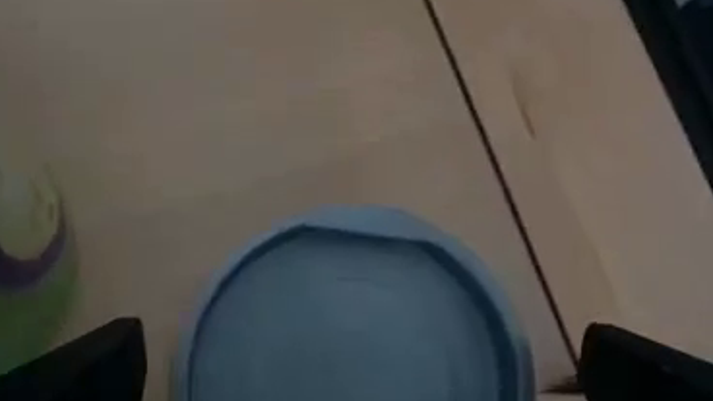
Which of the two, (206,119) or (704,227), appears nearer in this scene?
(206,119)

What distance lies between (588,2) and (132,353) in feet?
0.727

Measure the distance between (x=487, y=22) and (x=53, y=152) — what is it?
158mm

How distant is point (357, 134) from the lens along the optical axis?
0.203m

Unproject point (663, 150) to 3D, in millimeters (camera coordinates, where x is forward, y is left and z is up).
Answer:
(235, -111, 18)

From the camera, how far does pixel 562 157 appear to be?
8.93 inches

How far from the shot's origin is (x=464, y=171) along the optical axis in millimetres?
213

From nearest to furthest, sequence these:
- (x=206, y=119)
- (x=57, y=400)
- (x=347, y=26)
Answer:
(x=57, y=400) → (x=206, y=119) → (x=347, y=26)

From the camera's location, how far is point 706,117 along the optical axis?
0.243 metres

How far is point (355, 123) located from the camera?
0.670ft

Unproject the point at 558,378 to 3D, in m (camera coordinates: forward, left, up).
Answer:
(0.198, -0.064, -0.056)

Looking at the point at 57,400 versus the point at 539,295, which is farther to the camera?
the point at 539,295

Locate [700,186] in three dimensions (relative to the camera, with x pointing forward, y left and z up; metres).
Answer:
(0.233, -0.123, 0.005)

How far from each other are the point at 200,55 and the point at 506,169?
10.8 centimetres

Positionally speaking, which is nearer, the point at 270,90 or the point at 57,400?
the point at 57,400

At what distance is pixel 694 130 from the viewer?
0.240 meters

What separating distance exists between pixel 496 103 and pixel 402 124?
4.0cm

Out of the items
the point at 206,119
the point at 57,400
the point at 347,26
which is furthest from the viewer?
the point at 347,26

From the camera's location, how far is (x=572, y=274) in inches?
8.40

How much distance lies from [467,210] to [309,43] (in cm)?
7.5

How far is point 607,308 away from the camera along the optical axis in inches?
8.35

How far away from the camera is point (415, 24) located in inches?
8.98

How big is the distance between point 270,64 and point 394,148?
0.047 meters
